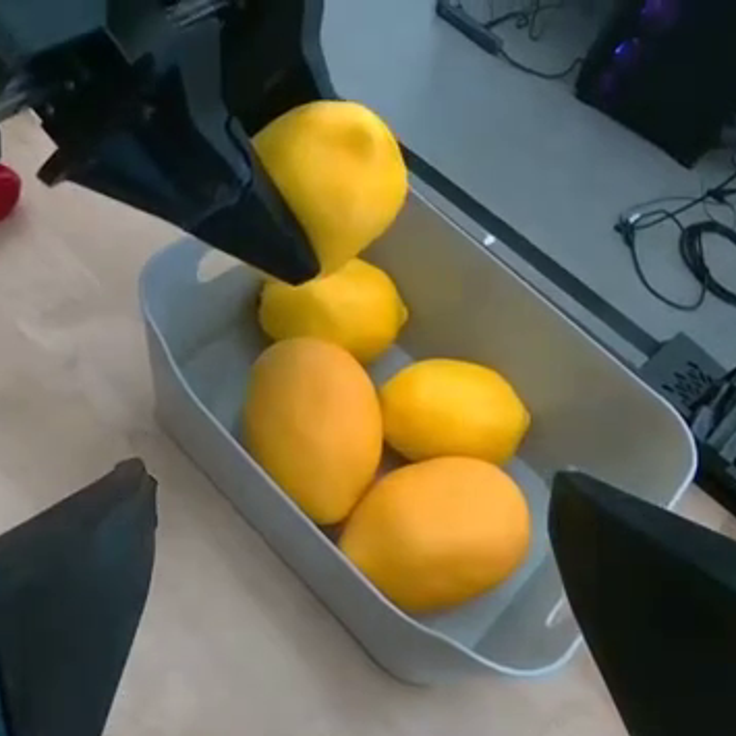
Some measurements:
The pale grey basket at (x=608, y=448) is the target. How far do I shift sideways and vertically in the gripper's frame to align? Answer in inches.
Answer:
right 4.6 in; down 2.8 in
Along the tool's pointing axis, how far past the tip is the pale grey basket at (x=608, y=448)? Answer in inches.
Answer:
6.2 in
